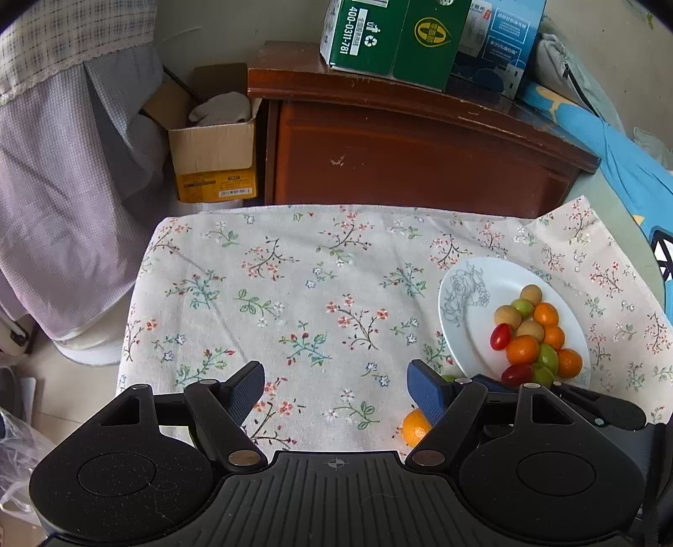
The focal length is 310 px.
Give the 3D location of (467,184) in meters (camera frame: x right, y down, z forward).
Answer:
(0.166, -0.138, 0.365)

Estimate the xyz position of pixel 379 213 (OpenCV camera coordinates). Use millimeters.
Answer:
(50, -92, 368)

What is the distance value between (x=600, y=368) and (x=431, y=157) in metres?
0.336

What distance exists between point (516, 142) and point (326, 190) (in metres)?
0.238

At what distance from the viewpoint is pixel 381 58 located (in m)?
0.225

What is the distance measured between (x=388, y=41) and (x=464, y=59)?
33.1 centimetres

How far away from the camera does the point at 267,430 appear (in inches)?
7.98

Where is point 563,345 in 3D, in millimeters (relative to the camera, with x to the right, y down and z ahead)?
(236, 57, 264)

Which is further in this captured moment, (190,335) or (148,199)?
(148,199)

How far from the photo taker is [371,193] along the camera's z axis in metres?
0.358

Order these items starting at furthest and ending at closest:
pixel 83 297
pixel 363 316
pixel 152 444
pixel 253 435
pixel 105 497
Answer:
1. pixel 83 297
2. pixel 363 316
3. pixel 253 435
4. pixel 152 444
5. pixel 105 497

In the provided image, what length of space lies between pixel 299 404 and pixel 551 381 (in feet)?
0.720

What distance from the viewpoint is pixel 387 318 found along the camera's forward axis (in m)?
0.281

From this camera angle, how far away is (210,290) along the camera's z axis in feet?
0.889

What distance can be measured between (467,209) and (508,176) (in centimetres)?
7.7

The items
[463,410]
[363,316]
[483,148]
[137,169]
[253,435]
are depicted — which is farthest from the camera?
[137,169]

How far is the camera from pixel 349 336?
266 millimetres

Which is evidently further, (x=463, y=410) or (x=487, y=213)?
(x=487, y=213)

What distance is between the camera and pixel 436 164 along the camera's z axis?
0.334 m

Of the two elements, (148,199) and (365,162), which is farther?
(148,199)

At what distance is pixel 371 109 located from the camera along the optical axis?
27.0 cm

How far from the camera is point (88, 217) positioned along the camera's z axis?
1.058 ft

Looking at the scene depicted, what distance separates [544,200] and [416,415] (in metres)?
0.401
